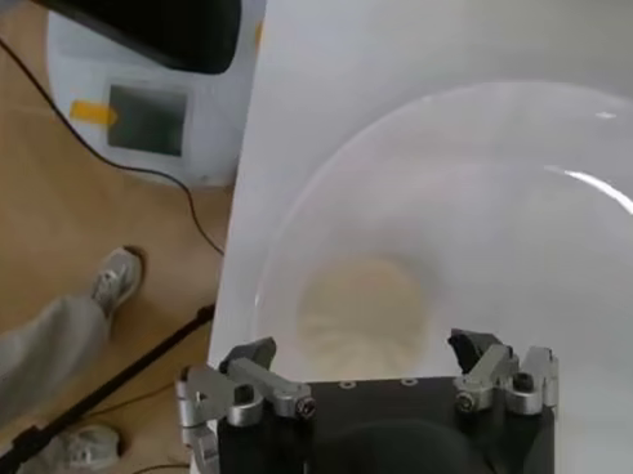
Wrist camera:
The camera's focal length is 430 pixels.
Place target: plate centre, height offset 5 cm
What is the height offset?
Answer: 5 cm
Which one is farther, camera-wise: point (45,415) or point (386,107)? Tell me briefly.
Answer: Point (45,415), I'd say.
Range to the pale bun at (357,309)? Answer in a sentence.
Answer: I'd say 28.1 centimeters.
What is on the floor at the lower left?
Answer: It's a person's foot in a light-coloured shoe.
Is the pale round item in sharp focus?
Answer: No, it's blurry
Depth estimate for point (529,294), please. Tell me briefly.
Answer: Roughly 26.3 centimeters.
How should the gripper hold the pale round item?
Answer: Gently, without squashing it
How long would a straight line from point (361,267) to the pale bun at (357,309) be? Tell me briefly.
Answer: Approximately 2.8 centimeters.
